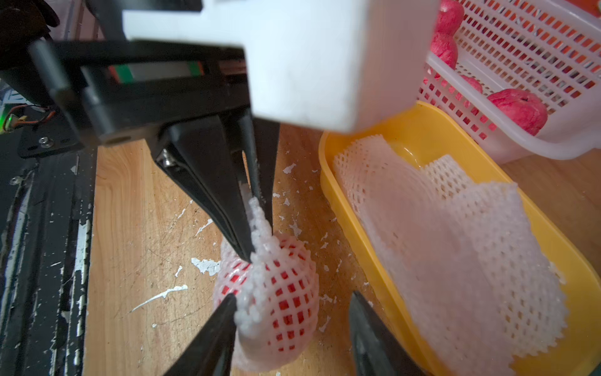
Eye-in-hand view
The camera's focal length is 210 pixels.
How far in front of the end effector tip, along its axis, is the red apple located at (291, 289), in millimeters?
11 millimeters
